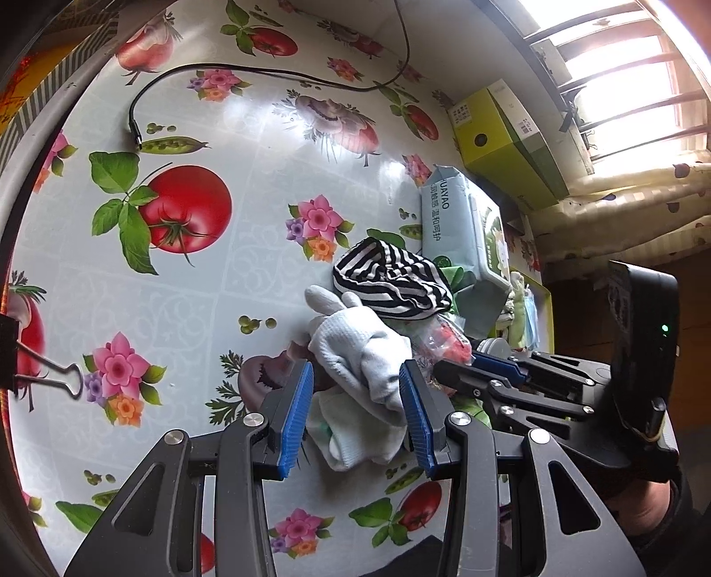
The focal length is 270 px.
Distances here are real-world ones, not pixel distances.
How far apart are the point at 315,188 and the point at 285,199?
30mm

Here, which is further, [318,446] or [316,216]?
[316,216]

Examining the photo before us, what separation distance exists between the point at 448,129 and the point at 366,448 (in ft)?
1.56

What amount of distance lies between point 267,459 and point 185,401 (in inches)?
4.30

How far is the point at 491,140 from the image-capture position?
0.34 m

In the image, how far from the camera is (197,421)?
0.459 ft

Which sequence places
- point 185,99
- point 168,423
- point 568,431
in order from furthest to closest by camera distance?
point 185,99, point 168,423, point 568,431

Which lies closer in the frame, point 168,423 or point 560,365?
point 168,423

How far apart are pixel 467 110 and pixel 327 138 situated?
32.0cm

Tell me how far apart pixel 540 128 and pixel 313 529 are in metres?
0.77

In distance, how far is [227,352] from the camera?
6.28 inches

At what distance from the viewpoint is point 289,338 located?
0.607ft

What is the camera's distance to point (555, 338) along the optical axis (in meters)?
0.95

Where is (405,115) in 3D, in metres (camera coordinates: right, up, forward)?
(0.073, 0.258, 0.319)

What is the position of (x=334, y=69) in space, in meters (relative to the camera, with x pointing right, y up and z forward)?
(-0.025, 0.292, 0.257)

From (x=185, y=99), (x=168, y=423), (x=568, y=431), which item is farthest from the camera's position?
(x=185, y=99)

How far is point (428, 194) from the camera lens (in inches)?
10.78

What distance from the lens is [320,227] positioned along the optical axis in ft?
0.70

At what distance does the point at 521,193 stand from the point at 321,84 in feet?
1.40

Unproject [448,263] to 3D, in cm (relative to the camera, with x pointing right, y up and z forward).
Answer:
(8.7, 3.2, 23.9)

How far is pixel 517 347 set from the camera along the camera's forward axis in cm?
31.1

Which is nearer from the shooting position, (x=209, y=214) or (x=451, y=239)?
(x=209, y=214)

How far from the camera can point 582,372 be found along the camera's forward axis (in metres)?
0.14
